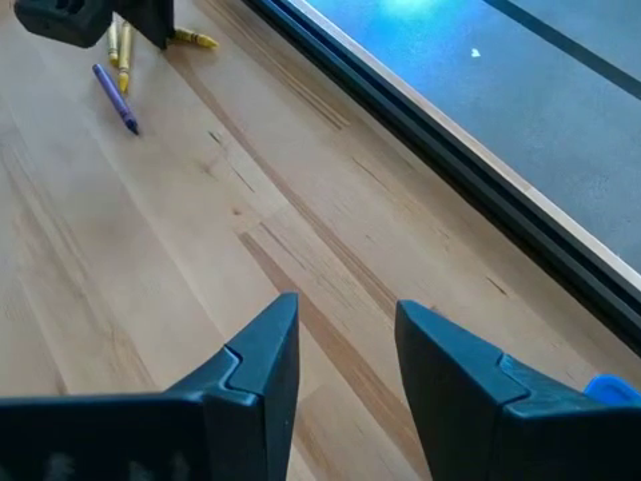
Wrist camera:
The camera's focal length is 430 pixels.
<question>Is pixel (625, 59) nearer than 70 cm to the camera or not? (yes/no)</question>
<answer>No.</answer>
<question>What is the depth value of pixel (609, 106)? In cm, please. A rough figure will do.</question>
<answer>The depth is 145 cm.</answer>
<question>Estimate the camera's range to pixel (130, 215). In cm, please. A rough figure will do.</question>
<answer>I'd estimate 31 cm.</answer>
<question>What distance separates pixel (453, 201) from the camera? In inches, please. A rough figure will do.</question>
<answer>Approximately 12 in.</answer>
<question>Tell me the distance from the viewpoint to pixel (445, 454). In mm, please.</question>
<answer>It's roughly 77 mm from the lens.</answer>
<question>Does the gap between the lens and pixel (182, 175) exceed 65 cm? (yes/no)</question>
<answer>No.</answer>
